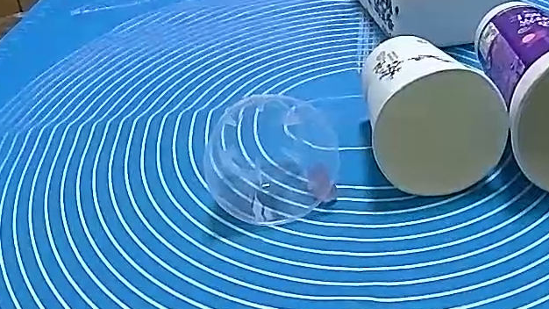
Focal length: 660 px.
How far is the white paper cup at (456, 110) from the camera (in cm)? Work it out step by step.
Real span ≈ 6.6 cm
Opposite edges: (369, 123), (505, 103)
Apparent span = √((505 − 369)² + (123 − 103)²) = 137 px
Depth = focal length × real span ÷ apparent span = 660 × 6.6 ÷ 137 = 31.8 cm
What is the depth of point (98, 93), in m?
0.429
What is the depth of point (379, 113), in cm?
29.6
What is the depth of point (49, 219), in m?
0.326
